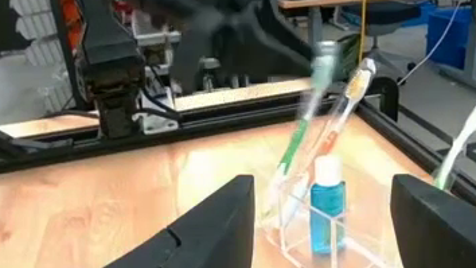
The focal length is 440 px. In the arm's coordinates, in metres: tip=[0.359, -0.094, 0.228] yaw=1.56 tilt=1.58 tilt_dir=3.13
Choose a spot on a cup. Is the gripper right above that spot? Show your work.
Cup: at (344, 263)
Where the gripper would land: below the image
Error right in the image ~ 0.036 m
Error up in the image ~ 0.235 m
Image right, in the arm's axes = (cos(yaw), sin(yaw)) = (cos(1.56), sin(1.56)) = (0.011, 1.000)
Image up, in the arm's axes = (-sin(yaw), cos(yaw)) = (-1.000, 0.011)
Move = error right * image right + error up * image up = 0.036 * (0.011, 1.000) + 0.235 * (-1.000, 0.011) = (-0.235, 0.039) m
Target = tip + move = (0.359, -0.094) + (-0.235, 0.039) = (0.124, -0.055) m
Distance to move = sqrt((-0.235)**2 + 0.039**2) = 0.238 m
Lined up (within 0.02 m)? 0.238 >= 0.02, so no
